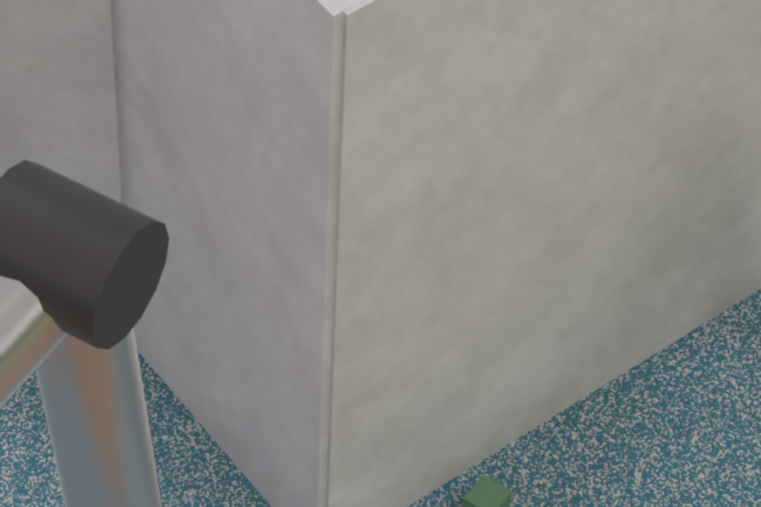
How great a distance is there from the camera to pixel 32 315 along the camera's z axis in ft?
5.266

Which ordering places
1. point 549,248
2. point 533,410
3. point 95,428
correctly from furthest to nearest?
point 533,410, point 549,248, point 95,428

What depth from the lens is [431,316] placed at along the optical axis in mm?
2047

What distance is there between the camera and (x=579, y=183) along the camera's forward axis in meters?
2.053

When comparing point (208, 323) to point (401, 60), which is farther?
point (208, 323)

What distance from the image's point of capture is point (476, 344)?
6.948 feet

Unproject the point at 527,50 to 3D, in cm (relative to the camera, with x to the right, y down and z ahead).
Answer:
(9.4, -13.1, 188.6)

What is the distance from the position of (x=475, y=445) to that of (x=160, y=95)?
0.402m

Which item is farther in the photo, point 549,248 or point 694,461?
point 694,461

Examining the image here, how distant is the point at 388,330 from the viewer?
202.2 centimetres

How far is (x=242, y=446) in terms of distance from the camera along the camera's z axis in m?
2.213

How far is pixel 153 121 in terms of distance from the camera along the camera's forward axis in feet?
6.715

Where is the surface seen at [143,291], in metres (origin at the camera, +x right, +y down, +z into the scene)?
(-0.132, 0.021, 1.640)

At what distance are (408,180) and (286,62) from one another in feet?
0.448

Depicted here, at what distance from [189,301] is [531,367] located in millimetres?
262

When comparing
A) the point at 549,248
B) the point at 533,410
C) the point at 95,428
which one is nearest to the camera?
the point at 95,428

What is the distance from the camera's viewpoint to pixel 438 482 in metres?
2.233

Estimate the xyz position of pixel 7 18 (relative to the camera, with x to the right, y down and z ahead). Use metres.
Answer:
(-0.258, -0.163, 2.035)

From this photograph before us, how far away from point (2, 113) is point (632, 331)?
51.7 cm

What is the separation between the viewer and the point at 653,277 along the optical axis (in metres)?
2.230

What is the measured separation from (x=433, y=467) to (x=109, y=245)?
2.201 feet

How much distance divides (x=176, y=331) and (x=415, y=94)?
44.4 centimetres
